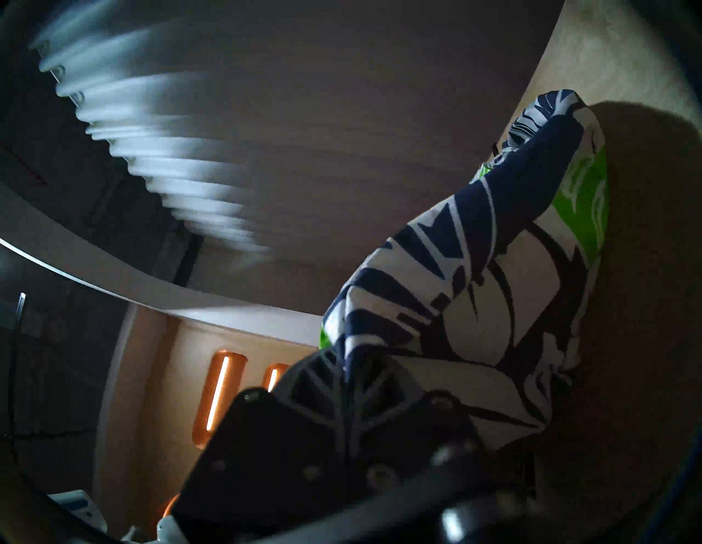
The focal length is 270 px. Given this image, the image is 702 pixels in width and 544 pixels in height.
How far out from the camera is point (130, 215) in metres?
1.939

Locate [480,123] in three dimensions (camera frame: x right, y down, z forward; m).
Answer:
(0.516, -0.565, 0.956)

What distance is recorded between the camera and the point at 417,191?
1.402m

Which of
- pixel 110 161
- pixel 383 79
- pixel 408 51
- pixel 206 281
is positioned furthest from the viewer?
pixel 206 281

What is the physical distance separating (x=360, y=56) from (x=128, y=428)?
292.9cm

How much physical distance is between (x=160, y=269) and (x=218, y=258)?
52.9 centimetres

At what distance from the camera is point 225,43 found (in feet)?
2.713

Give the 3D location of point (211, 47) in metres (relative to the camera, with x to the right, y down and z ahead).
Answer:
(-0.511, -0.837, 0.846)

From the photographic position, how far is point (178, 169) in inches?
64.28

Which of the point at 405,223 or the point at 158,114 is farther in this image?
the point at 405,223

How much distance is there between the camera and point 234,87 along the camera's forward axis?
1.015 meters

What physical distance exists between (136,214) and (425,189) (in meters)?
2.227

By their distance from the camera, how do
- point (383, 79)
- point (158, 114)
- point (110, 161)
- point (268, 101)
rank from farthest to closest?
point (110, 161), point (158, 114), point (268, 101), point (383, 79)

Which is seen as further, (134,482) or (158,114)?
(134,482)

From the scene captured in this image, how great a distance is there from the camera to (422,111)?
0.968 metres

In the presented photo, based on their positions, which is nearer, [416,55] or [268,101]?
[416,55]

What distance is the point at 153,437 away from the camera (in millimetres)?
1886

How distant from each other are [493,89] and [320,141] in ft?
2.438

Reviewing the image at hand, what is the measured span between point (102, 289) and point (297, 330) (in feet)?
4.237

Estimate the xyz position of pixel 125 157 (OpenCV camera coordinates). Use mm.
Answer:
(-1534, -775, 1588)

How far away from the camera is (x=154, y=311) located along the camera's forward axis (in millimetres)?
1945

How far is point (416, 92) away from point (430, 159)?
0.336 m

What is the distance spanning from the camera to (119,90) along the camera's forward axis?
3.461 feet
